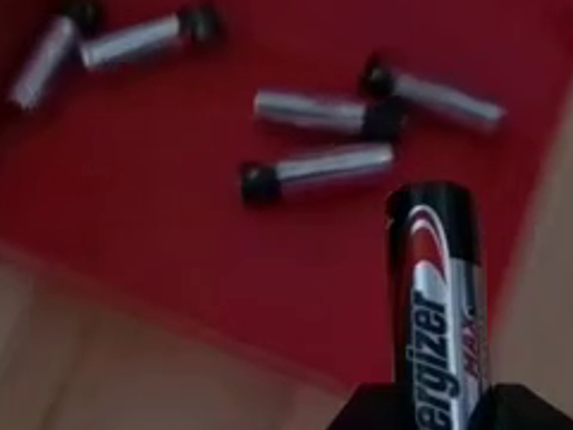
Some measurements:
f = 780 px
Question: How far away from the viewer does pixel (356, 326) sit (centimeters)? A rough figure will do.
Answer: 24 centimeters.

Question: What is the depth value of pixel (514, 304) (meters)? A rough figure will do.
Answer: 0.24 meters.

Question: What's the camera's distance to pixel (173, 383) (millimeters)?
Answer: 245 millimeters.

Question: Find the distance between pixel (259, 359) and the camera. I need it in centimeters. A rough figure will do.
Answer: 24 centimeters.

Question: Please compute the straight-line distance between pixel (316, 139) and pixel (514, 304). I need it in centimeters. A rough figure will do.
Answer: 9 centimeters.

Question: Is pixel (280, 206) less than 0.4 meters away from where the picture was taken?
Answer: Yes.

